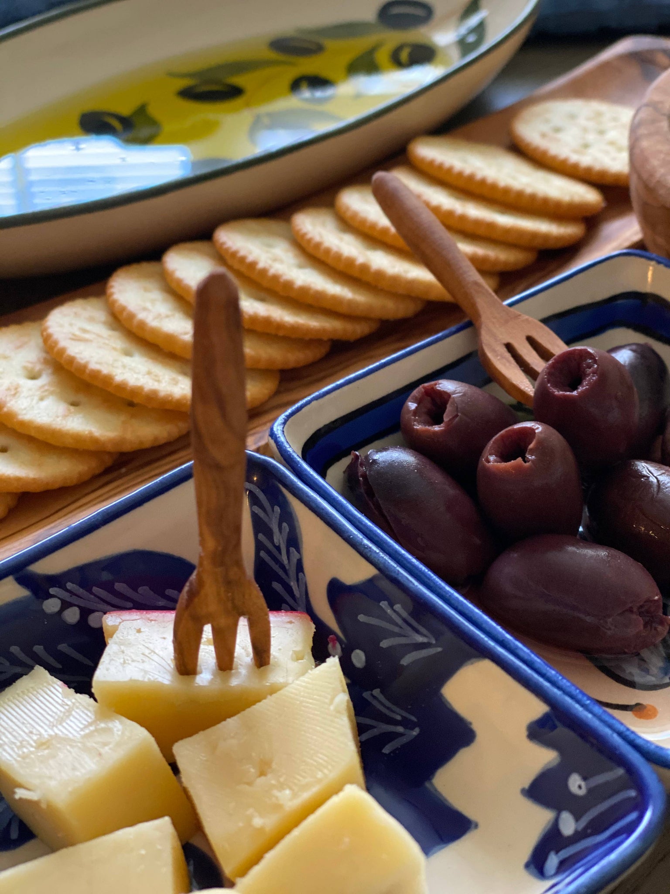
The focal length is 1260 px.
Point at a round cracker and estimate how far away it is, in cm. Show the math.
Pixel: (175, 322)
Opposite edges: (107, 290), (312, 361)
Size in the image = √((312 − 107)² + (361 − 290)²) = 217 px
True size ≈ 4.8 cm
Distance = focal length × true size / size in the image = 1260 × 4.8 / 217 = 27.9 cm
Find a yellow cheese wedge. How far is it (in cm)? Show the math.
Pixel: (202, 694)
Opposite edges: (93, 685), (312, 660)
Size in the image = √((312 − 93)² + (685 − 660)²) = 220 px
True size ≈ 3.3 cm
Distance = focal length × true size / size in the image = 1260 × 3.3 / 220 = 18.9 cm
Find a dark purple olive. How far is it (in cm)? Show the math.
Pixel: (422, 511)
Opposite edges: (354, 452), (486, 567)
Size in the image = √((486 − 354)² + (567 − 452)²) = 175 px
True size ≈ 3.0 cm
Distance = focal length × true size / size in the image = 1260 × 3.0 / 175 = 21.6 cm
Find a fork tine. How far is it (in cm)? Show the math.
Pixel: (506, 371)
Opposite edges: (481, 340), (531, 406)
Size in the image = √((531 − 481)² + (406 − 340)²) = 83 px
True size ≈ 1.6 cm
Distance = focal length × true size / size in the image = 1260 × 1.6 / 83 = 24.3 cm
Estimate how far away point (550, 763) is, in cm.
17.8
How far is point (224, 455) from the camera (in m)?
0.16
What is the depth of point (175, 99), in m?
0.36
